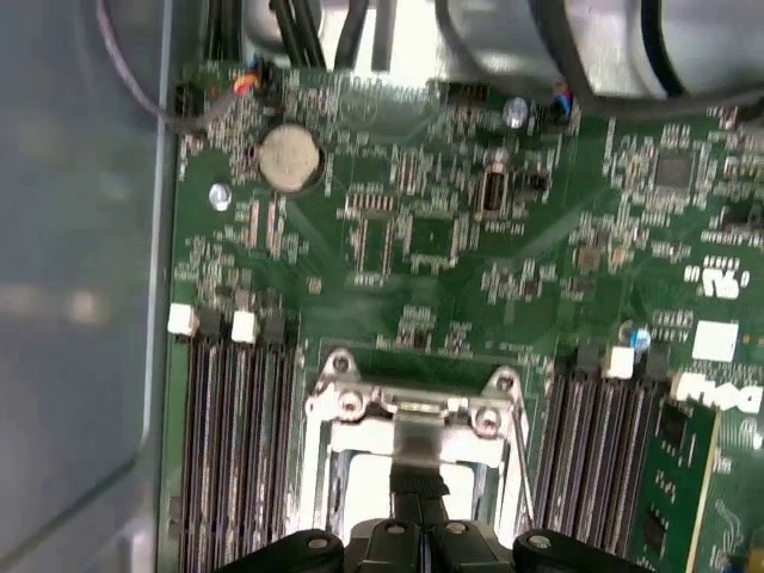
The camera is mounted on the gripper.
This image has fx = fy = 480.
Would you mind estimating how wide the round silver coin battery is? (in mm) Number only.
21
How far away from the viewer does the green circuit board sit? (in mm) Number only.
157
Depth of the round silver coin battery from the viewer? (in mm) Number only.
151
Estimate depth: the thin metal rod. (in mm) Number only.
161
